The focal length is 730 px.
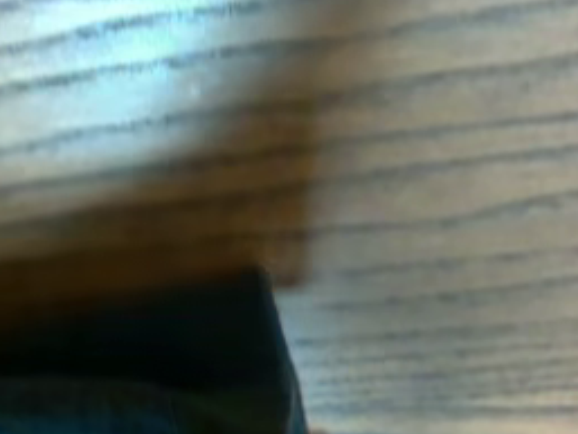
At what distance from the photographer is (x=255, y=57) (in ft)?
0.479

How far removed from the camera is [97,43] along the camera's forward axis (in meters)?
0.145

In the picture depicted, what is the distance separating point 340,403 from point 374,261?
38 mm

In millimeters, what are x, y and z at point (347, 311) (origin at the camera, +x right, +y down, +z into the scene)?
(13, 21, 167)

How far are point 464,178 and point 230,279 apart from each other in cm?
5.5

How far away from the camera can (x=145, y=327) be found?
16.8 cm

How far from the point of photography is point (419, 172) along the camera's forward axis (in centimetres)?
15.5

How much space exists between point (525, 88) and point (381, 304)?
55 mm

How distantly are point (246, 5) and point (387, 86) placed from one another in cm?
3.3

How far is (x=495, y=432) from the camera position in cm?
17.9

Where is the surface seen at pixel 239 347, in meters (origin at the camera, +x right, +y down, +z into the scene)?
(-0.012, 0.030, 0.169)

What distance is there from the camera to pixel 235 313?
16.6 centimetres

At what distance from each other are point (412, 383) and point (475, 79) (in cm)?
7.2

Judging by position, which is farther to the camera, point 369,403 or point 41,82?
point 369,403

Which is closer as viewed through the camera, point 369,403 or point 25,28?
point 25,28

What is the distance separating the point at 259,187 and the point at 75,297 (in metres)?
0.050

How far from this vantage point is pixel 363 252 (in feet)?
0.530

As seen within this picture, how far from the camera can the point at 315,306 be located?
0.546 feet

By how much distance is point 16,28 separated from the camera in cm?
14.3

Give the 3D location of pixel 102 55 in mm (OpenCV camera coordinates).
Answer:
(-38, -33, 145)

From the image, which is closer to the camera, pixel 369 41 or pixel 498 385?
pixel 369 41
